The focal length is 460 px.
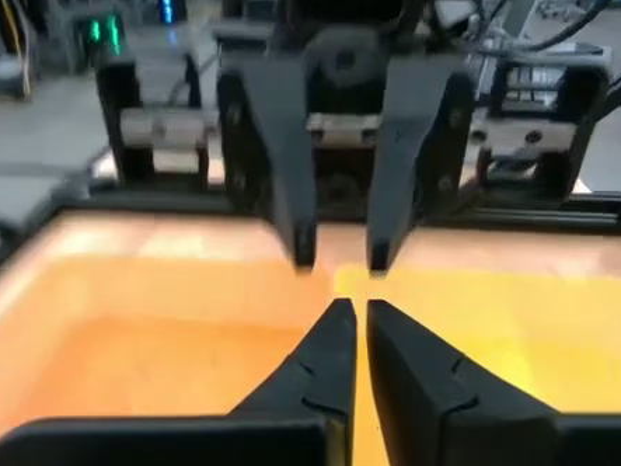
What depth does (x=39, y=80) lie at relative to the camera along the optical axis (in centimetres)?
425.3

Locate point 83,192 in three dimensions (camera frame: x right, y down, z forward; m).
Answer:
(-0.302, -0.053, 0.605)

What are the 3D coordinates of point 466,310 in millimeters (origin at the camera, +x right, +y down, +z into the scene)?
(137, 69, 398)

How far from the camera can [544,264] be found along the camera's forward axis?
19.62 inches

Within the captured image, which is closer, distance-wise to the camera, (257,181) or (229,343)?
(257,181)

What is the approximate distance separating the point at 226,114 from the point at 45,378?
32.9cm

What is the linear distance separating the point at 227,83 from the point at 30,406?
330mm

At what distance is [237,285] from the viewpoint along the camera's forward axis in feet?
1.375

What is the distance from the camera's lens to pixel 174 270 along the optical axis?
41.3cm

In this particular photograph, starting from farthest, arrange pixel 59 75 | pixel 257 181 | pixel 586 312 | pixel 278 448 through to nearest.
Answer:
pixel 59 75 → pixel 586 312 → pixel 257 181 → pixel 278 448

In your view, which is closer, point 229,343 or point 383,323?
point 383,323

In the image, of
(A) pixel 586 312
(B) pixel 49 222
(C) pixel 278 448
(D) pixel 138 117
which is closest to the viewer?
(C) pixel 278 448

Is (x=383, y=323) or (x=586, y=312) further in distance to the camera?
(x=586, y=312)

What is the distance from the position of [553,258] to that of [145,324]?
1.445ft

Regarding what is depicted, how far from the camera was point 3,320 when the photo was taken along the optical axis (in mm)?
350

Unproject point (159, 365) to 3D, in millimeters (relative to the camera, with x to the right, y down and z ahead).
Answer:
(-129, 113, 386)

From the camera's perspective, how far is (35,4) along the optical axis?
419.8cm

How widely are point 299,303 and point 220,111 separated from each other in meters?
0.280

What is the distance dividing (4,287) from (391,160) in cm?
48.1

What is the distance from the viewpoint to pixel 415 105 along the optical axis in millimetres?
151

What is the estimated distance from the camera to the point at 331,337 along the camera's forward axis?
8.3 centimetres

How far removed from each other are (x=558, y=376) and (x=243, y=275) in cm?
28.3

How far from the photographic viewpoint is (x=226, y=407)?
1.150 ft
